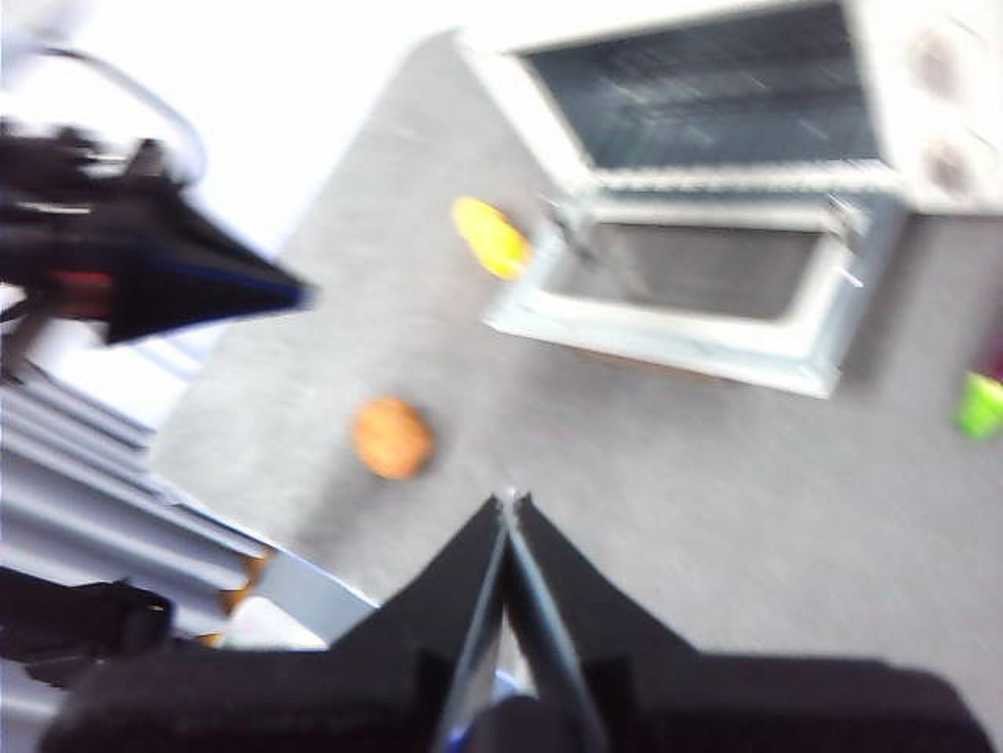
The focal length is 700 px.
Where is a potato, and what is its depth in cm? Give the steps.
Pixel: (394, 438)
Opposite edges: (361, 407), (422, 468)
Apparent size = √((422 − 361)² + (468 − 407)²) = 86 px
True size ≈ 7.7 cm
Distance from the camera = focal length × true size ÷ apparent size = 700 × 7.7 ÷ 86 = 62.7 cm
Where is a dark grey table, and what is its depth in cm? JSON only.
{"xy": [674, 472], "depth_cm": 50.2}
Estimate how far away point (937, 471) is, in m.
0.415
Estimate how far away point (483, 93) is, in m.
0.905
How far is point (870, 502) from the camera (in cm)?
42.6
